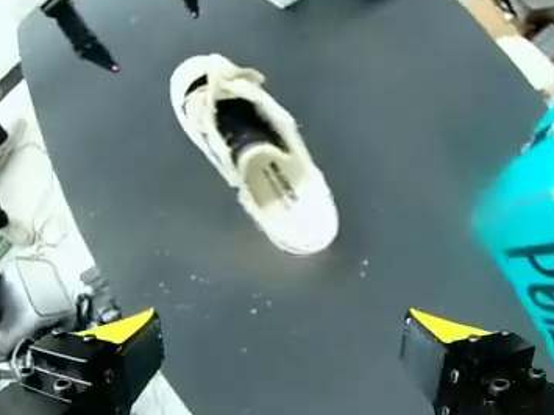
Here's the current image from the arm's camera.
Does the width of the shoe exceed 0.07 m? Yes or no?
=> yes
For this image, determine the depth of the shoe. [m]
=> approximately 0.293 m
